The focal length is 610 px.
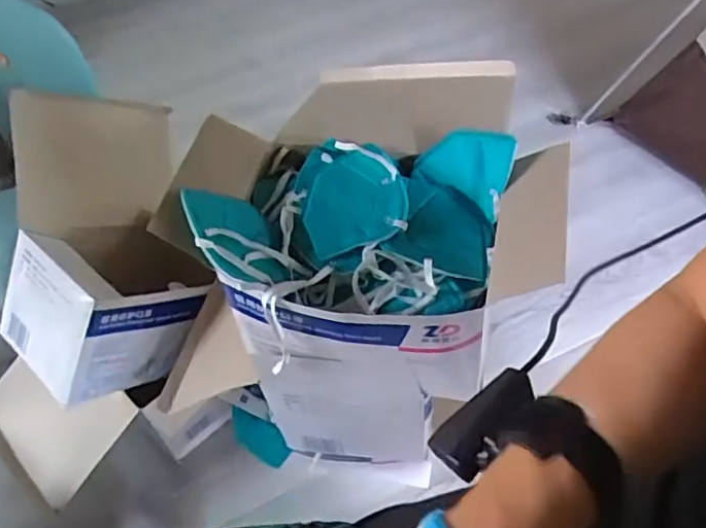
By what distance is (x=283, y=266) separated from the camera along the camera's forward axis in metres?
0.594

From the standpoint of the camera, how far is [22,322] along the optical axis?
0.879 meters

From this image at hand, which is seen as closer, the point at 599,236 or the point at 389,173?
the point at 389,173

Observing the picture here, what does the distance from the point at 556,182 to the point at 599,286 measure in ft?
2.195

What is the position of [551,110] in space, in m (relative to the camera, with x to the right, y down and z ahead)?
(0.531, -0.409, 1.603)

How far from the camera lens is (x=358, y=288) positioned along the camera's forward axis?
1.929ft

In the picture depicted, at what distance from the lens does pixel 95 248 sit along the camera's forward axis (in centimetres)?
99.6

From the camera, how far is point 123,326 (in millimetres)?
854

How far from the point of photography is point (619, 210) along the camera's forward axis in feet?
4.331

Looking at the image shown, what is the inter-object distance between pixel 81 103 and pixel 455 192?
1.880 ft

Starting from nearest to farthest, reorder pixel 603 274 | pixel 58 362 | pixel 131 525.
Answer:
pixel 58 362 → pixel 131 525 → pixel 603 274

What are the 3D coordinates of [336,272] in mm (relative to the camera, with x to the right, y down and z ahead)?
(-16, 8, 599)

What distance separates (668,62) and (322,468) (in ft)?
4.018

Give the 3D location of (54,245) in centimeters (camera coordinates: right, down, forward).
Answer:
(-42.9, -2.6, 88.8)

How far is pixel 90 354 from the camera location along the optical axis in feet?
2.768

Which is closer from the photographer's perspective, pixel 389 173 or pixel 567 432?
pixel 567 432

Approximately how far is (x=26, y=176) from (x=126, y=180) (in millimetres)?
134

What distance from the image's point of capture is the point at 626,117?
1529mm

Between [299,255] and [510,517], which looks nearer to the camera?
[510,517]

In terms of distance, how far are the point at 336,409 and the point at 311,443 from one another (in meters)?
0.111

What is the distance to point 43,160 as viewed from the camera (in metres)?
0.883

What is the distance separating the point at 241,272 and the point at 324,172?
15.3 cm

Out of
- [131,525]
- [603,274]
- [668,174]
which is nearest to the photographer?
[131,525]
